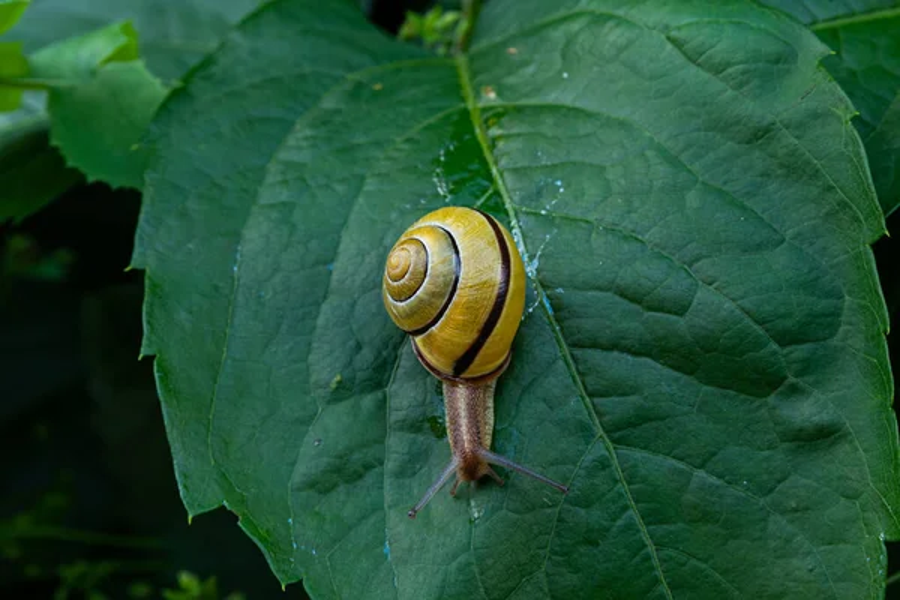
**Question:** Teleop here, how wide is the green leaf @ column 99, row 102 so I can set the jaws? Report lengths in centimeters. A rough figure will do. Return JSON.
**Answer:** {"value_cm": 2}

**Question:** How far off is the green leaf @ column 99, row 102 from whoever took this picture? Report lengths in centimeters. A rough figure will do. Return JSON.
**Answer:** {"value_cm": 18}

